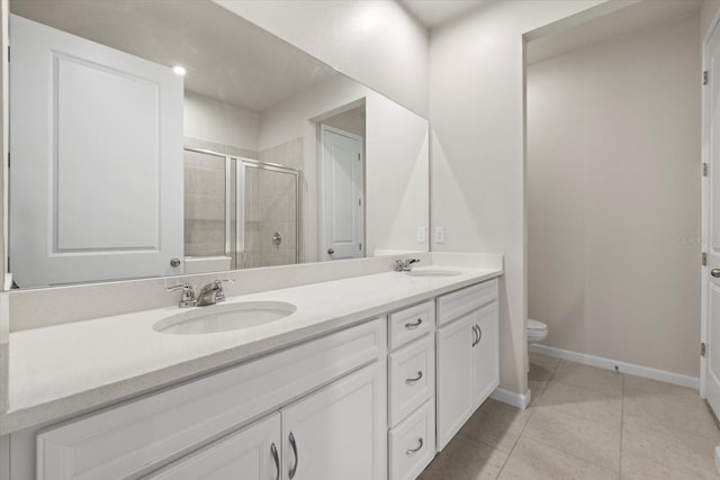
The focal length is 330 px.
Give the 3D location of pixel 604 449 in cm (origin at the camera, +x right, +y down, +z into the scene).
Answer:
(120, 103, 163)

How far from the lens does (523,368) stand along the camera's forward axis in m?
2.04

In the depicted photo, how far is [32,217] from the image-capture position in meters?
0.89

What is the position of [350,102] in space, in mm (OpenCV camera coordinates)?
(-52, -747, 1809)

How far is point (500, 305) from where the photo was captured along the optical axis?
82.6 inches

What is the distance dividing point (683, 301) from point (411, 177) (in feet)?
6.79

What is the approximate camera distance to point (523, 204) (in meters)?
2.01

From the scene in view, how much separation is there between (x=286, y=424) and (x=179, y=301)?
1.89 feet

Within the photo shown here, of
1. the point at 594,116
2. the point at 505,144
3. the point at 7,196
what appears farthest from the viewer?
the point at 594,116

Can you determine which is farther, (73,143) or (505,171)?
(505,171)

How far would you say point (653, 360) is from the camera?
2416 millimetres

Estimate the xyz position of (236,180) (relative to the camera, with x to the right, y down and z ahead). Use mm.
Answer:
(-492, -238, 1326)

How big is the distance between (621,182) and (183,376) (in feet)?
10.0

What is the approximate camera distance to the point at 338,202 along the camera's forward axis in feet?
5.77

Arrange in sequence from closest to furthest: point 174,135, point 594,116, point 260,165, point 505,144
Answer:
1. point 174,135
2. point 260,165
3. point 505,144
4. point 594,116

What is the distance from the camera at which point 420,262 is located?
2.29 metres

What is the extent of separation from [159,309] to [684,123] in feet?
10.7

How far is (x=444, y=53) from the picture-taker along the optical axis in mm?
2367

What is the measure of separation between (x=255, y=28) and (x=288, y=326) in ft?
4.03

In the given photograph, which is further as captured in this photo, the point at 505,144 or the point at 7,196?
the point at 505,144

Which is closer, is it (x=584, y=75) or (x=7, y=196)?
(x=7, y=196)

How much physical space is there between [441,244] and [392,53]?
130 centimetres

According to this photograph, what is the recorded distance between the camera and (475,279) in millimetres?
1723
